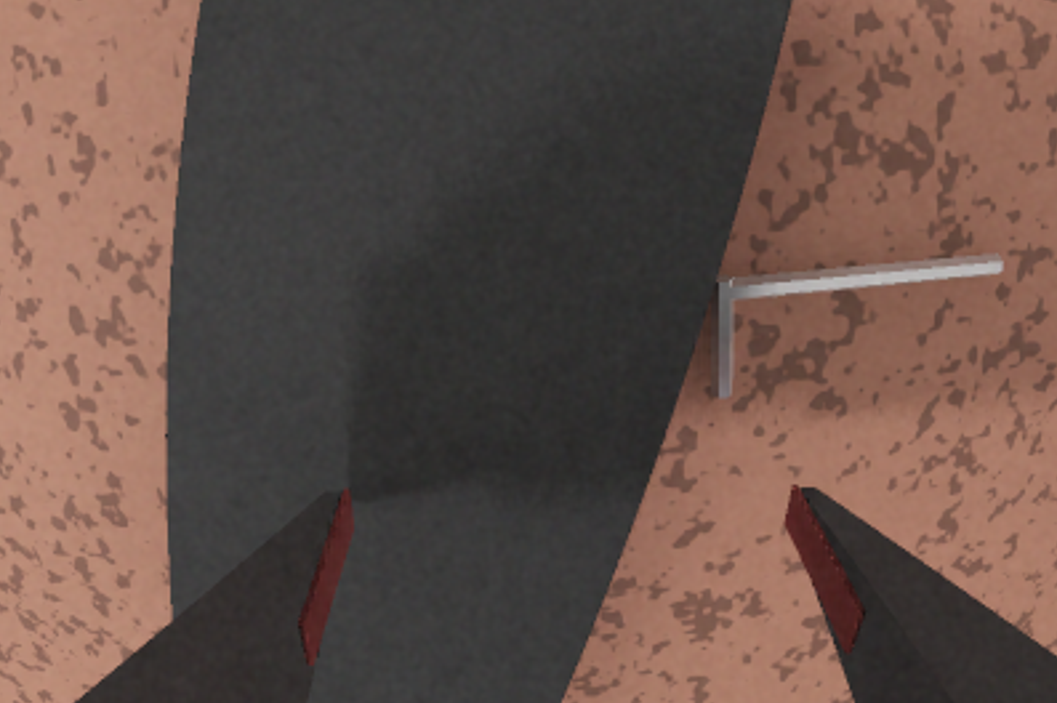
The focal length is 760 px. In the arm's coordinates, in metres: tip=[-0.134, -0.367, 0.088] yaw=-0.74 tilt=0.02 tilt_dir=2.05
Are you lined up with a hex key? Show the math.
Hex key: pixel (821, 283)
Spot straight below the gripper: (573, 495)
Gap right in the image ≈ 0.046 m
Gap up in the image ≈ 0.033 m
Image right, in the arm's axes = (cos(yaw), sin(yaw)) = (cos(-0.74), sin(-0.74)) = (0.738, -0.674)
Image up, in the arm's axes = (-sin(yaw), cos(yaw)) = (0.674, 0.738)
Move = gap right × image right + gap up × image up = 0.046 × (0.738, -0.674) + 0.033 × (0.674, 0.738) = (0.056, -0.007) m
Target = tip + move = (-0.134, -0.367) + (0.056, -0.007) = (-0.078, -0.374) m
Length of the move = √(0.056² + (-0.007)²) = 0.056 m
Lined up (within 0.02 m)? 0.056 ≥ 0.02, so no
